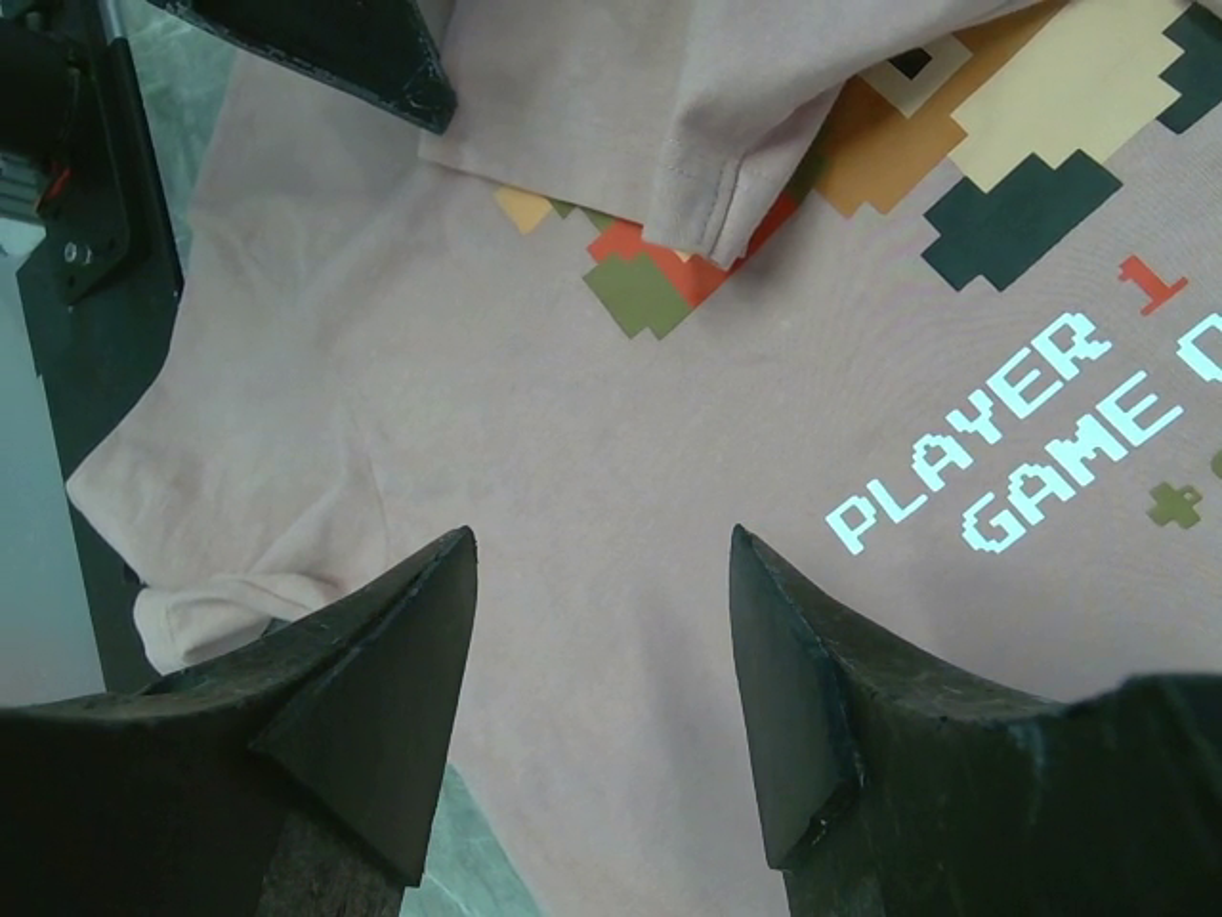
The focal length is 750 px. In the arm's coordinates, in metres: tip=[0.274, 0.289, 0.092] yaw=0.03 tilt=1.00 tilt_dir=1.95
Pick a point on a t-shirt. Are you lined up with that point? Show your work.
T-shirt: pixel (948, 386)
Where the gripper would land if it went straight down: (738, 526)
Offset right in the picture ≈ 0.057 m
Offset up in the picture ≈ 0.037 m
Picture right, in the arm's axes = (cos(yaw), sin(yaw)) = (cos(0.03), sin(0.03)) = (1.000, 0.030)
Picture up, in the arm's axes = (-sin(yaw), cos(yaw)) = (-0.030, 1.000)
Move = offset right · picture right + offset up · picture up = 0.057 · (1.000, 0.030) + 0.037 · (-0.030, 1.000) = (0.056, 0.039) m
New position = tip + move = (0.274, 0.289) + (0.056, 0.039) = (0.330, 0.328) m
Length of the move = √(0.056² + 0.039²) = 0.068 m
Lined up (within 0.02 m)? 0.068 ≥ 0.02, so no
